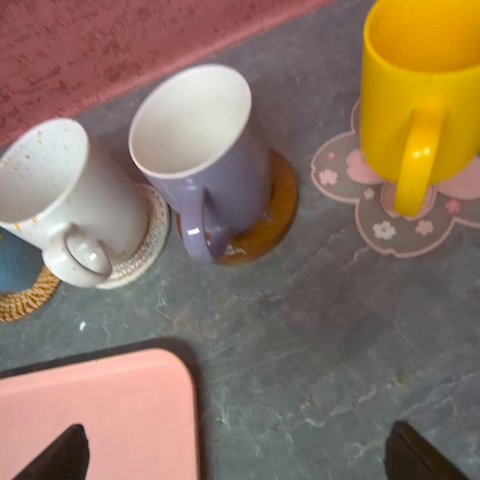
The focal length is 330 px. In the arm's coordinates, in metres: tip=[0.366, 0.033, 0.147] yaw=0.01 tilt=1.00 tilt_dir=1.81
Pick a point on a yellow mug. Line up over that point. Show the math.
Yellow mug: at (450, 27)
Spot straight below the gripper: (300, 445)
Offset right in the picture ≈ 0.129 m
Offset up in the picture ≈ 0.213 m
Picture right, in the arm's axes = (cos(yaw), sin(yaw)) = (cos(0.01), sin(0.01)) = (1.000, 0.010)
Picture up, in the arm's axes = (-sin(yaw), cos(yaw)) = (-0.010, 1.000)
Move = offset right · picture right + offset up · picture up = 0.129 · (1.000, 0.010) + 0.213 · (-0.010, 1.000) = (0.127, 0.214) m
New position = tip + move = (0.366, 0.033) + (0.127, 0.214) = (0.493, 0.247) m
Distance to move = √(0.127² + 0.214²) = 0.249 m
Lined up already (within 0.02 m)? 0.249 ≥ 0.02, so no
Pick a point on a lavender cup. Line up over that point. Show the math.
Lavender cup: at (197, 147)
Spot straight below the gripper: (300, 445)
Offset right in the picture ≈ -0.050 m
Offset up in the picture ≈ 0.196 m
Picture right, in the arm's axes = (cos(yaw), sin(yaw)) = (cos(0.01), sin(0.01)) = (1.000, 0.010)
Picture up, in the arm's axes = (-sin(yaw), cos(yaw)) = (-0.010, 1.000)
Move = offset right · picture right + offset up · picture up = -0.050 · (1.000, 0.010) + 0.196 · (-0.010, 1.000) = (-0.052, 0.196) m
New position = tip + move = (0.366, 0.033) + (-0.052, 0.196) = (0.314, 0.229) m
Distance to move = √((-0.052)² + 0.196²) = 0.203 m
Lined up already (within 0.02 m)? 0.203 ≥ 0.02, so no
